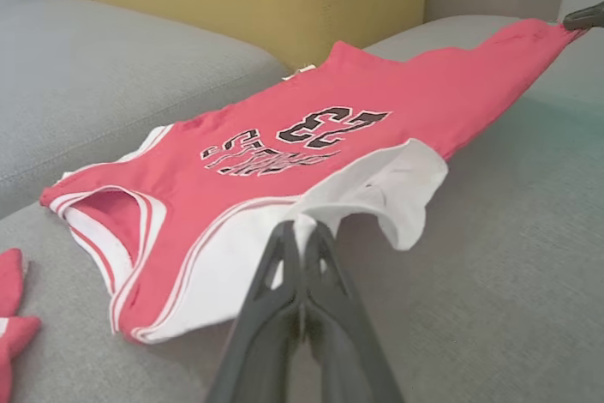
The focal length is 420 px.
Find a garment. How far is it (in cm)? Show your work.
Location: (172, 210)
Endpoints: (102, 272), (552, 61)
Span in the image = √((552 − 102)² + (272 − 61)²) = 497 px
True span ≈ 37.3 cm
Distance = focal length × true span ÷ span in the image = 420 × 37.3 ÷ 497 = 31.5 cm
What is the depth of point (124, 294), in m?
0.253
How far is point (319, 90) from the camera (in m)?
0.486
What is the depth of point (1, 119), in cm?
57.3
